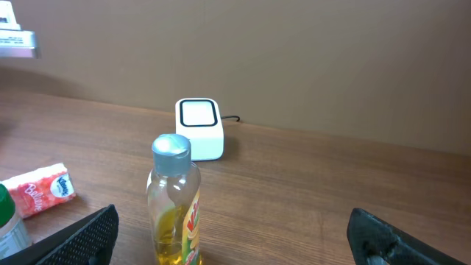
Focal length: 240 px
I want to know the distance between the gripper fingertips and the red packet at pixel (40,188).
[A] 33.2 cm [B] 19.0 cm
A
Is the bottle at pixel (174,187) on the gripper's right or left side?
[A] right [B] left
B
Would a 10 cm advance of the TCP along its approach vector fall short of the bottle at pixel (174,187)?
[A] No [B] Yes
A
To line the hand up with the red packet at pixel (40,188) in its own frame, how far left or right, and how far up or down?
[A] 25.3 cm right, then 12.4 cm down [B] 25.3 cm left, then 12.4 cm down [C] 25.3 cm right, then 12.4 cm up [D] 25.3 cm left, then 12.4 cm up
B
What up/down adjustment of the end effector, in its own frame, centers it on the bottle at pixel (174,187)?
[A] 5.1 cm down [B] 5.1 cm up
A
